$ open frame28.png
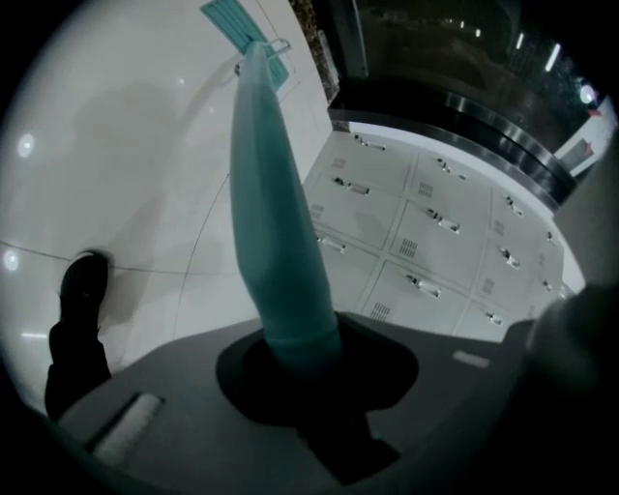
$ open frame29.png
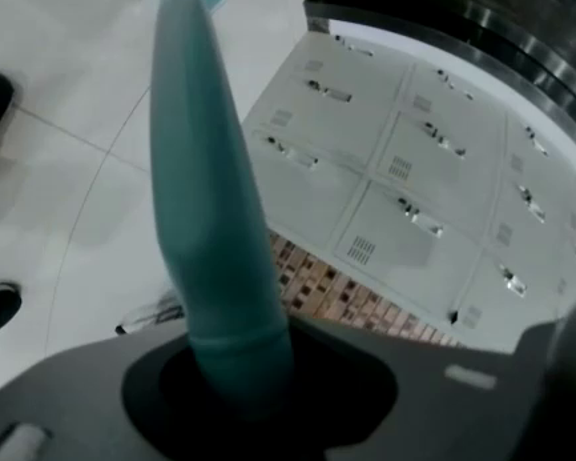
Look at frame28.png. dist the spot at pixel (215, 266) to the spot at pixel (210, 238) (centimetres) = 10
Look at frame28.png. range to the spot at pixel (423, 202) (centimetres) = 50
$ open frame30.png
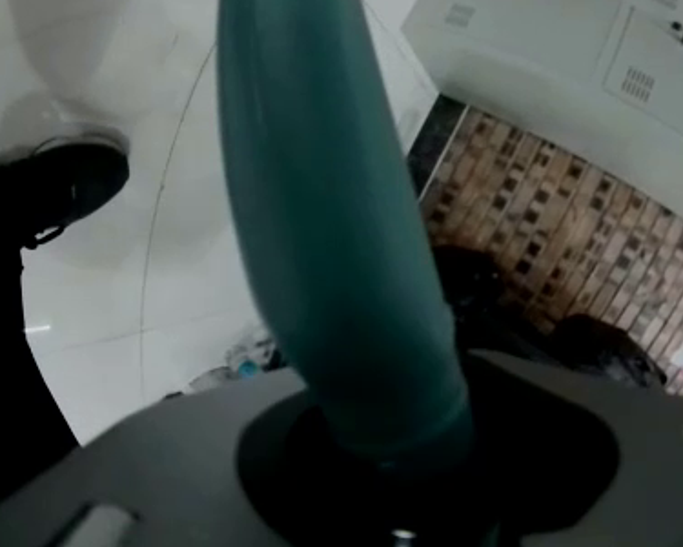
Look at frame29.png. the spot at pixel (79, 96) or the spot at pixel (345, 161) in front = spot at pixel (79, 96)
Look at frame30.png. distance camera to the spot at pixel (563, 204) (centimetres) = 65
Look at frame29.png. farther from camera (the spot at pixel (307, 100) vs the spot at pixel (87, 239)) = spot at pixel (307, 100)
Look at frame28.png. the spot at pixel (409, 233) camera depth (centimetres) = 50
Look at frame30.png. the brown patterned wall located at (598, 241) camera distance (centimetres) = 60
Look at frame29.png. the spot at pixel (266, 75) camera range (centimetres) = 61
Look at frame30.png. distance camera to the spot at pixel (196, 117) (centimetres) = 37
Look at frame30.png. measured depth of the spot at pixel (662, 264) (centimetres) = 49
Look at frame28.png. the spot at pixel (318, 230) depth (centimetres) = 62
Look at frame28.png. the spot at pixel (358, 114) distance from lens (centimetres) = 52
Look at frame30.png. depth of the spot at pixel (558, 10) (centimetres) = 28
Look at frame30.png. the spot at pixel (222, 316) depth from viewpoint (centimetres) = 71
